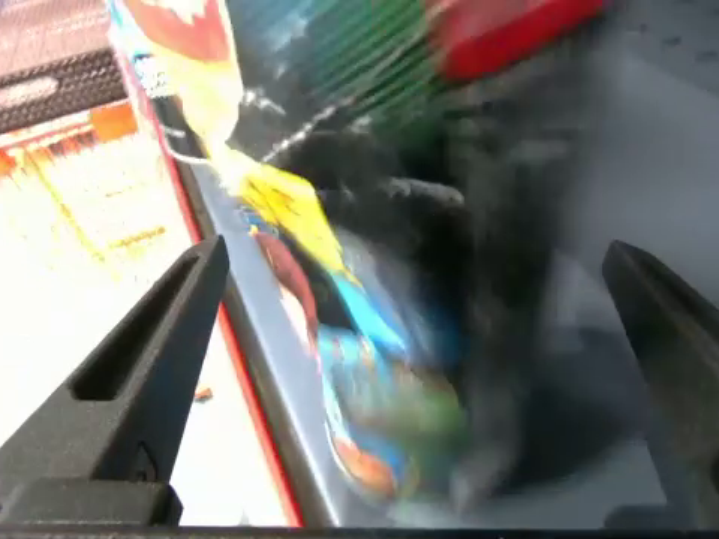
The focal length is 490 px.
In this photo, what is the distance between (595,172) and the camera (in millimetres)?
263

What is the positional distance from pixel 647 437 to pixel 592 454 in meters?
0.022

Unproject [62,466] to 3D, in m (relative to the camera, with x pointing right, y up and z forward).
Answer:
(-0.039, -0.026, 0.066)

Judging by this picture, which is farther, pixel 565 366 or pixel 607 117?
pixel 607 117

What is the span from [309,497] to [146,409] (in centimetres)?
11.2

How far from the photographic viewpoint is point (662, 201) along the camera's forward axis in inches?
9.61

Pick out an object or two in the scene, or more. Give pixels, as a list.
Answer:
- can (357, 360)

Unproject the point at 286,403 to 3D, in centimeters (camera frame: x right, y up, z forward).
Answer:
(-2.9, -5.3, 19.7)

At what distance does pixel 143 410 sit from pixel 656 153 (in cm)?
29.2

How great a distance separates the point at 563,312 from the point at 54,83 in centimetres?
66.2

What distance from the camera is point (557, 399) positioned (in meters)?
0.184

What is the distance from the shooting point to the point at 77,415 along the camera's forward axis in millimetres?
74

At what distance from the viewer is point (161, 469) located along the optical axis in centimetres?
8.6

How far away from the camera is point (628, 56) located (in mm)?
305

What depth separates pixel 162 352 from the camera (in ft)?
0.284

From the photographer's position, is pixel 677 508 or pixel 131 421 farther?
pixel 677 508

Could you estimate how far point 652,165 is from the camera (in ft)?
0.862
